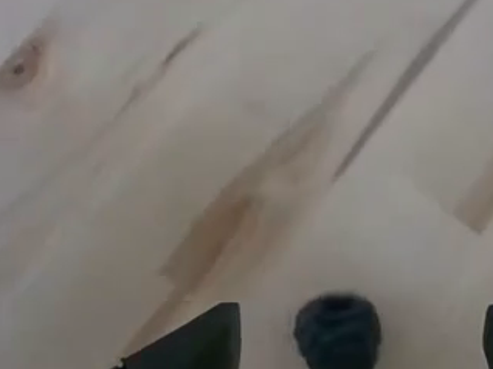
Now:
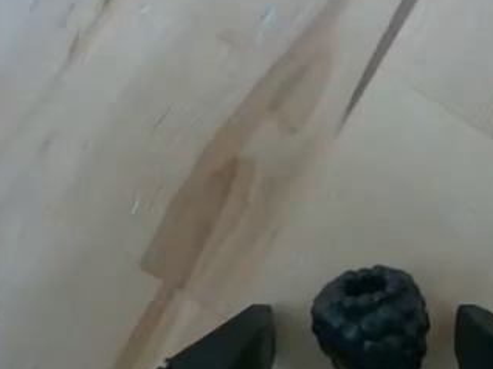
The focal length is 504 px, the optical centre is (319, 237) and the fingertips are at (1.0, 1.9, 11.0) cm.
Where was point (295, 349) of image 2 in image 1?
[275, 347]
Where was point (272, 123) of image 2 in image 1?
[282, 173]
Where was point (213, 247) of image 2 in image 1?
[222, 263]
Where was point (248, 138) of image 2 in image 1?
[263, 181]
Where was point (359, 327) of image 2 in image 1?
[333, 334]
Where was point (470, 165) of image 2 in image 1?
[425, 226]
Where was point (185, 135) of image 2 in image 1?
[212, 174]
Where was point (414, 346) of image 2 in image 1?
[370, 354]
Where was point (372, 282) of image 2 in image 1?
[344, 302]
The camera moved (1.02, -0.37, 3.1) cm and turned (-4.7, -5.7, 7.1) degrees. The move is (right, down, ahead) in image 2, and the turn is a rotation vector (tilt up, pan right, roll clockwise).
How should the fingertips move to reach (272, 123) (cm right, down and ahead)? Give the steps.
In image 1: (282, 173)
Lens distortion: small
Corrected for the turn = (282, 173) rotated by (4.7, 5.7, -7.1) degrees = (322, 133)
Shift in x = 322 - 272 = 50 px
Pixels from centre = 322 - 319 = 3 px
Depth = (focal length × move right - pixels from centre × move ahead) / shift = (504 × 1.02 - 3 × 3.1) / 50 = (514.08 - 9.3) / 50 = 504.78 / 50 = 10.1 cm
Right of the camera = (x - centre x) × depth / focal length = (272 - 319) × 10.1 / 504 = -0.9 cm
Down from the camera = (y - centre y) × depth / focal length = (123 - 237) × 10.1 / 504 = -2.3 cm
From the fingertips = (right, down, depth) - fingertips = (-0.9, -2.3, 10.1) - (1.0, 1.9, 11.0) = (-1.9, -4.2, -0.9) cm
If I closed now, would that point be between the fingertips? no
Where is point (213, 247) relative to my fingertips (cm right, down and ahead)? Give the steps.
In image 1: (222, 263)
Lens distortion: small
Corrected for the turn = (222, 263) rotated by (4.7, 5.7, -7.1) degrees = (275, 230)
Shift in x = 275 - 213 = 62 px
Pixels from centre = 275 - 319 = -44 px
Depth = (focal length × move right - pixels from centre × move ahead) / shift = (504 × 1.02 - (-44) × 3.1) / 62 = (514.08 - (-136.4)) / 62 = 650.48 / 62 = 10.5 cm
Right of the camera = (x - centre x) × depth / focal length = (213 - 319) × 10.5 / 504 = -2.2 cm
Down from the camera = (y - centre y) × depth / focal length = (247 - 237) × 10.5 / 504 = 0.2 cm
From the fingertips = (right, down, depth) - fingertips = (-2.2, 0.2, 10.5) - (1.0, 1.9, 11.0) = (-3.2, -1.7, -0.5) cm
If I closed now, would that point be between the fingertips? maybe
